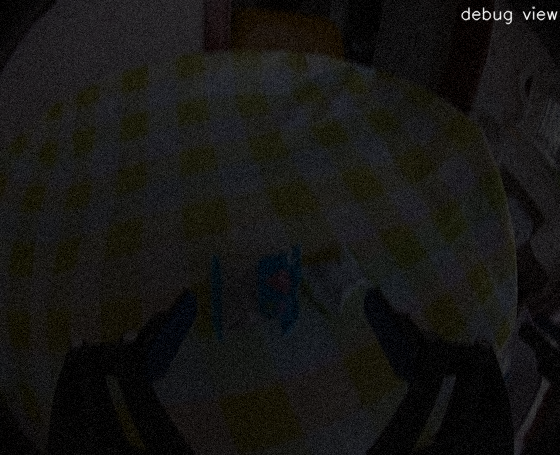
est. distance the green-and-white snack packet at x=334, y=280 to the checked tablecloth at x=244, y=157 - 23cm
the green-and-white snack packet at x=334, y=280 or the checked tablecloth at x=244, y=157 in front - The green-and-white snack packet
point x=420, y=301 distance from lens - 20cm
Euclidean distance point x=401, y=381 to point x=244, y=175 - 32cm
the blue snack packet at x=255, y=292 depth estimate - 15cm
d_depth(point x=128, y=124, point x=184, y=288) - 9cm
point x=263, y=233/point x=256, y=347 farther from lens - Point x=263, y=233
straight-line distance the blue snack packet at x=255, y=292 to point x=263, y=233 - 10cm
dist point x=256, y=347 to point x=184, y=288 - 9cm
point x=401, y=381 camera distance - 15cm
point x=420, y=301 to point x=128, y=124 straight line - 52cm
